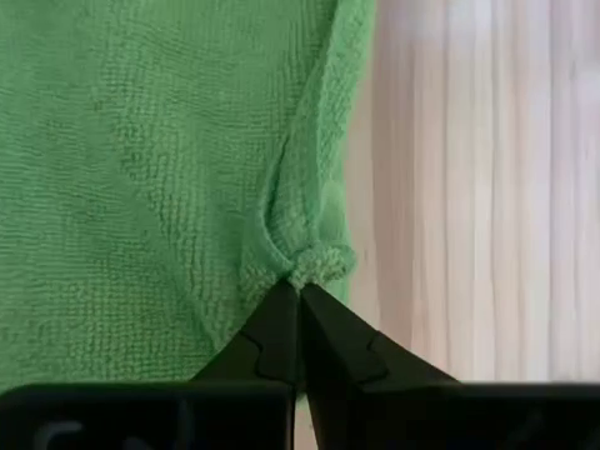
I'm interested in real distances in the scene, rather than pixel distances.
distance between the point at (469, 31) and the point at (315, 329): 22.6 centimetres.
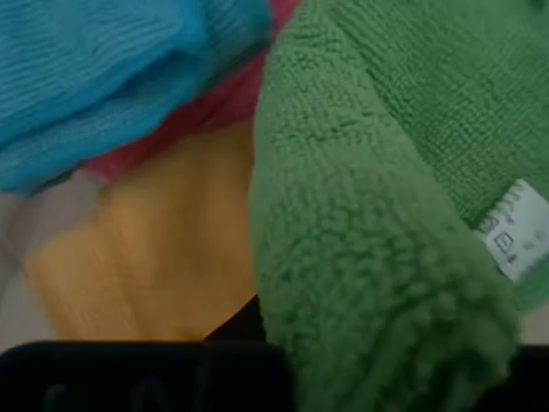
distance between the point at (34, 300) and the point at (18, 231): 3.8 centimetres.
